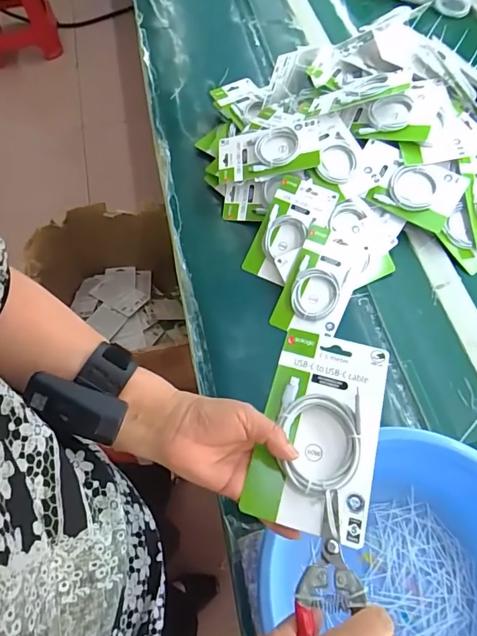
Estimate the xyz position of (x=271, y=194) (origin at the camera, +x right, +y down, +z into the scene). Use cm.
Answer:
(5.9, -22.5, 80.9)

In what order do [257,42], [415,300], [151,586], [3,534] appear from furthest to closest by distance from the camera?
[257,42] → [415,300] → [151,586] → [3,534]

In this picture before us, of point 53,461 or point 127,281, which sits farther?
point 127,281

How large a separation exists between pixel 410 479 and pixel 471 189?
50.4 centimetres

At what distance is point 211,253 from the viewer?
79.1cm

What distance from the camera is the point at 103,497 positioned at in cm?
30.9

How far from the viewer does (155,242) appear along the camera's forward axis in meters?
1.429

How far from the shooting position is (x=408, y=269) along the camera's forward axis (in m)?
0.762

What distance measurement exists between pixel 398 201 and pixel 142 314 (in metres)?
0.897

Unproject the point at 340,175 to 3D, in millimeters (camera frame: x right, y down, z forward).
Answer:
(178, -247, 772)

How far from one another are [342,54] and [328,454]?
87.1 centimetres

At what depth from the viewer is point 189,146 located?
3.060 feet

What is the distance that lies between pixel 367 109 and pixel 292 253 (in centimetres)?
31.7

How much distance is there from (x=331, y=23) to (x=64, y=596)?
161.5cm

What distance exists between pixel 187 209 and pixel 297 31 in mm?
694

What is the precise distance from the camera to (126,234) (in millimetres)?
1393

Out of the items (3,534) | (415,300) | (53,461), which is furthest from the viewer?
(415,300)

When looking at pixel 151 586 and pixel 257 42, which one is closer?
pixel 151 586

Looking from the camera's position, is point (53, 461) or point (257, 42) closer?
point (53, 461)

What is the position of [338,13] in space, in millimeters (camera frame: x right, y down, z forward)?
(305, -925, 1353)

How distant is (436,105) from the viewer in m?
0.778

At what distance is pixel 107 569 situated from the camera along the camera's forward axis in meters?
0.274

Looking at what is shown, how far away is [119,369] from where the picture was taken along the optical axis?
0.352 meters
